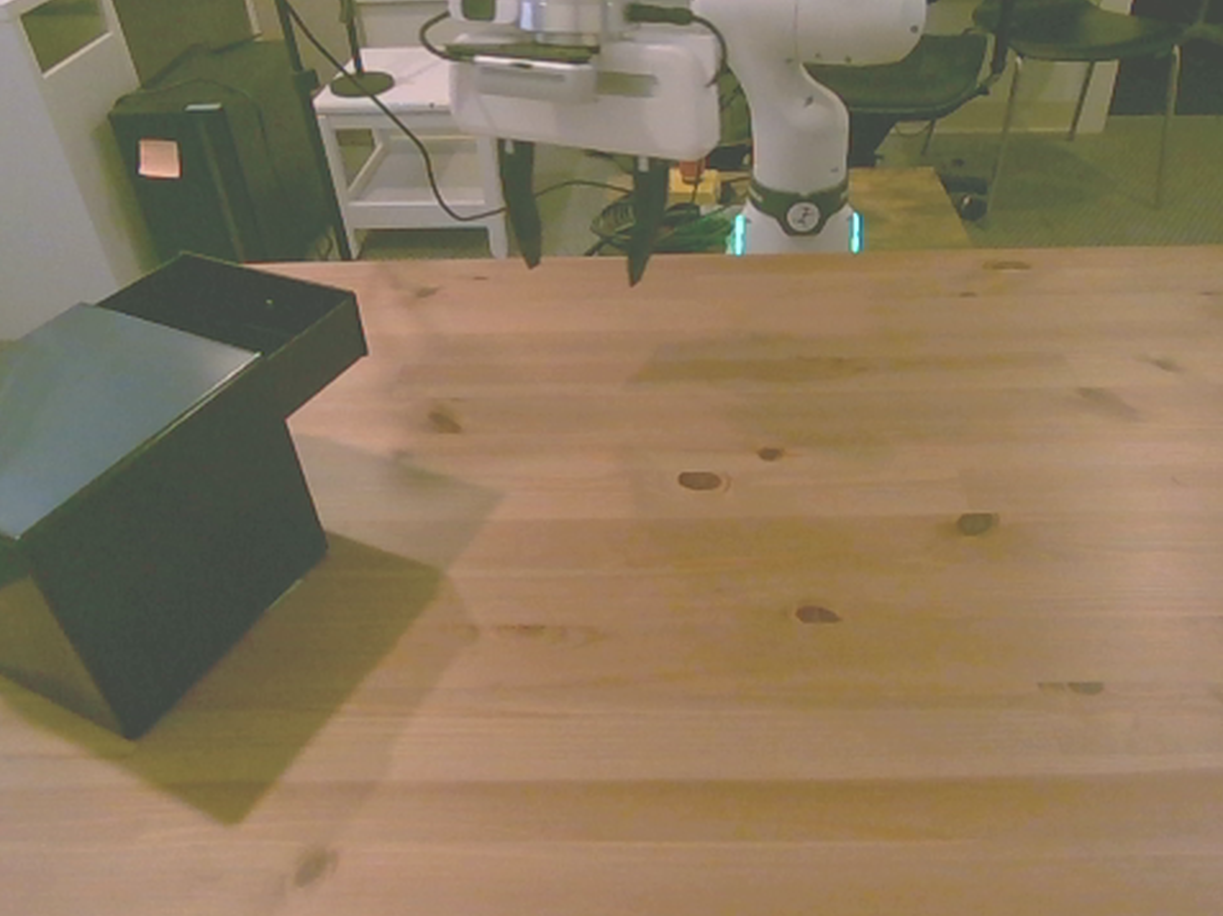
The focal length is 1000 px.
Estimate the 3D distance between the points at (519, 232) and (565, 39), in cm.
15.4
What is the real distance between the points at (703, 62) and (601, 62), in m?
0.068
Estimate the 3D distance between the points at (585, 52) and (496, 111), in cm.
9.0
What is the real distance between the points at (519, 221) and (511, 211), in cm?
0.9
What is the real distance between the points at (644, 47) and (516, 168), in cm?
14.1
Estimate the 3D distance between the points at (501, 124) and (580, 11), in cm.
11.4
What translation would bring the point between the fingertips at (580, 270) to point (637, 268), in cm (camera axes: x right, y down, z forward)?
4.2, 0.0, -2.6
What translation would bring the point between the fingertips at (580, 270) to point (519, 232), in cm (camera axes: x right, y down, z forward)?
-4.5, -2.8, -0.1
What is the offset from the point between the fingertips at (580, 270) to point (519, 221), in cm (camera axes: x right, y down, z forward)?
-4.5, -3.6, -0.4
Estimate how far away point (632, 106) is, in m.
0.650
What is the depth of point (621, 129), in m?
0.659
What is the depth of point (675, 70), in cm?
62.7
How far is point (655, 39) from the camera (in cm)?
63.0
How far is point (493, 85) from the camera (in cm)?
69.4
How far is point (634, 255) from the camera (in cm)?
69.9
